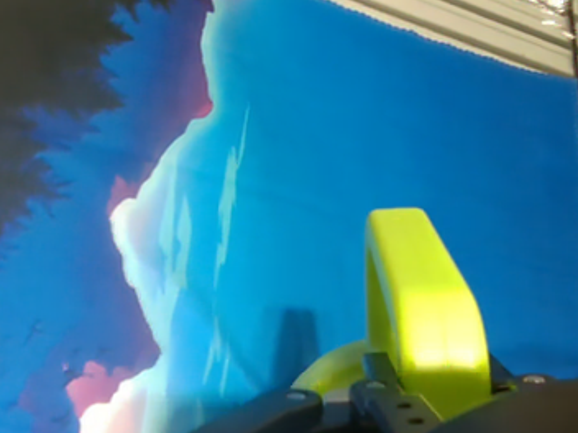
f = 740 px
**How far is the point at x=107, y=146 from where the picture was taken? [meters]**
0.59 m.

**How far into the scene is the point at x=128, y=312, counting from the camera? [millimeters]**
552 mm.

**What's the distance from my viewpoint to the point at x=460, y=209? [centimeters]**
71 cm.

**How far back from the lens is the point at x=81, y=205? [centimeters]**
57 cm.

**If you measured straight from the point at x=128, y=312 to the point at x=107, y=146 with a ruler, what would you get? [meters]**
0.13 m.

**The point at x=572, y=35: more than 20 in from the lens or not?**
Yep.

